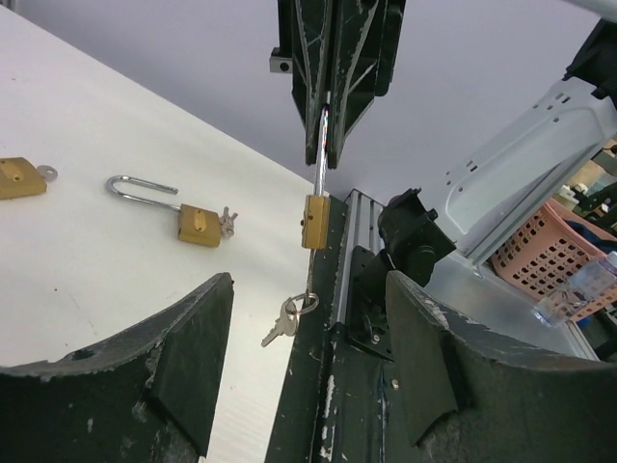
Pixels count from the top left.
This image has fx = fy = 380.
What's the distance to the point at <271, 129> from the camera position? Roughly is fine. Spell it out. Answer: seventy-three centimetres
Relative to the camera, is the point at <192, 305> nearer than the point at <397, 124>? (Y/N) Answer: Y
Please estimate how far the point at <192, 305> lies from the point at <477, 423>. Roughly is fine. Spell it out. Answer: eight centimetres
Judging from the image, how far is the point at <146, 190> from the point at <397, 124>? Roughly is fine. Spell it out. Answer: forty-six centimetres
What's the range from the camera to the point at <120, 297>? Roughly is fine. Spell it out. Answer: thirty-three centimetres
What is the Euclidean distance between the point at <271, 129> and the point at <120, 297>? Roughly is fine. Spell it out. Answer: forty-nine centimetres
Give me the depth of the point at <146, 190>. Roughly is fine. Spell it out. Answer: forty-five centimetres
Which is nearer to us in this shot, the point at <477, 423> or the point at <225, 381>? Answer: the point at <477, 423>
